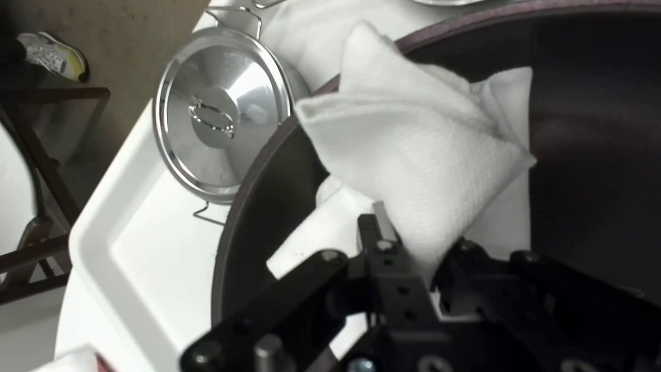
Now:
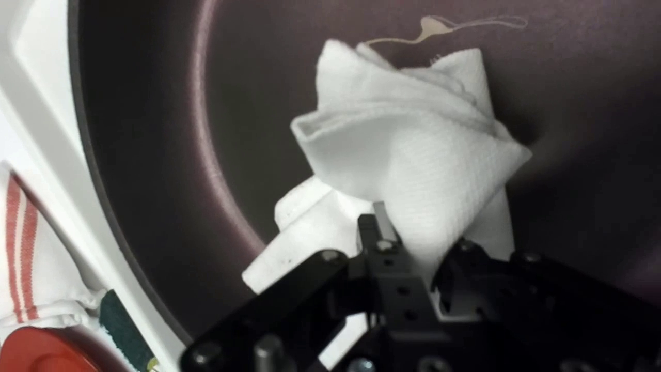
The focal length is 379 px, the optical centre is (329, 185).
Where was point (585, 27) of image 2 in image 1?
out of view
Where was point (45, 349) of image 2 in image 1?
out of view
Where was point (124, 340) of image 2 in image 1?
out of view
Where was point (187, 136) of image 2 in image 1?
hidden
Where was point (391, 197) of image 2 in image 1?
moved
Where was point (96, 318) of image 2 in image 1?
out of view
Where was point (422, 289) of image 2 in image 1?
on the gripper
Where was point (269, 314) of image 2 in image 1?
on the gripper
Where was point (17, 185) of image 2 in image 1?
[107, 370]
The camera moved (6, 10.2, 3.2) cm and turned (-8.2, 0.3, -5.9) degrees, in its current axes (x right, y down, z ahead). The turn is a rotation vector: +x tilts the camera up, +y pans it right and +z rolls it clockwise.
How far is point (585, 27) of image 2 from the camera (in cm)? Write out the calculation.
Match in image 1: out of view, so can't triangulate
Estimated depth ≈ 14.2 cm
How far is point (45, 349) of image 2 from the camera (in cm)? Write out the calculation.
Match in image 1: out of view, so can't triangulate
Estimated depth ≈ 37.3 cm
